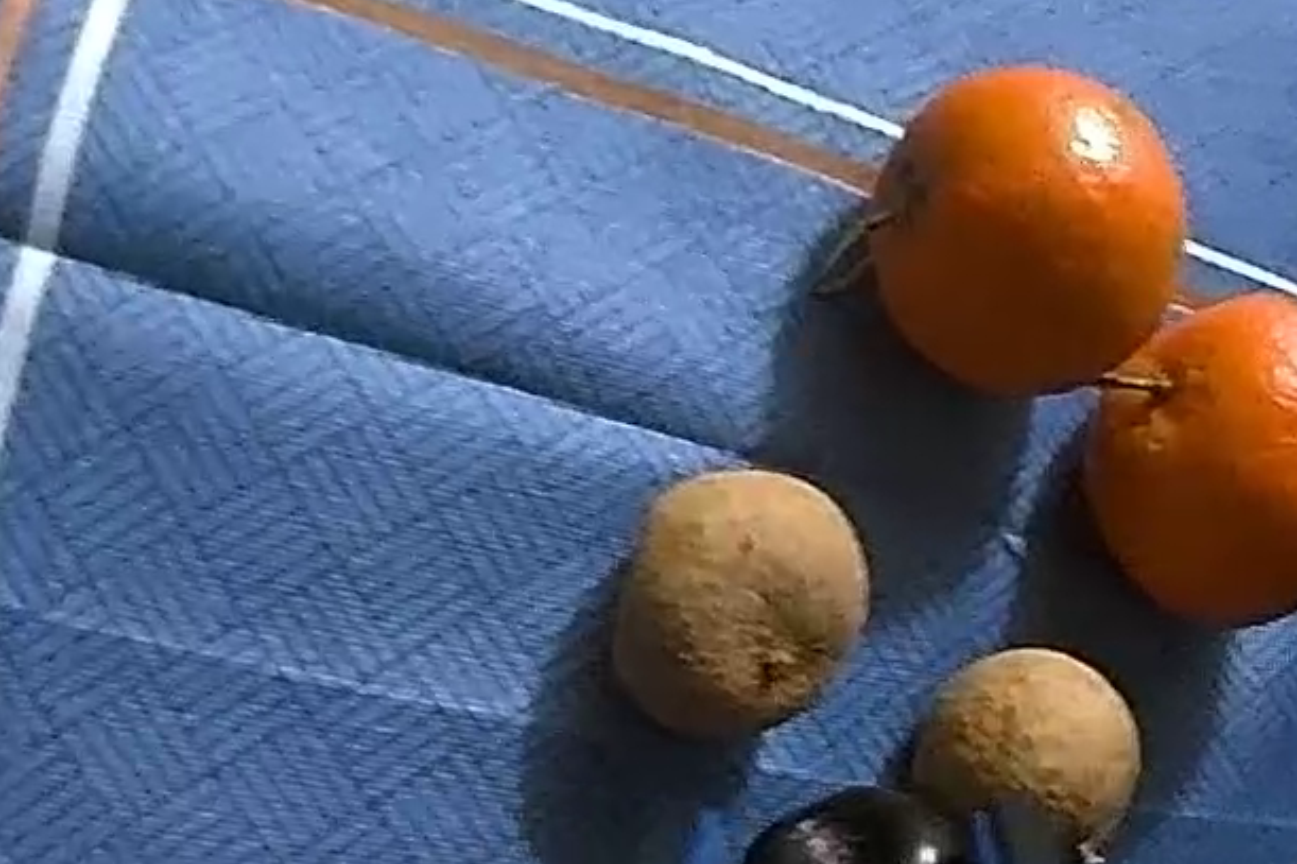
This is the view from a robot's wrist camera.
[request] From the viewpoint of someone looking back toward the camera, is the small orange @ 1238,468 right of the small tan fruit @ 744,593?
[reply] no
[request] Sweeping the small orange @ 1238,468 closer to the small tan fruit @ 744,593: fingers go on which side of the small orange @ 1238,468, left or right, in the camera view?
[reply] right
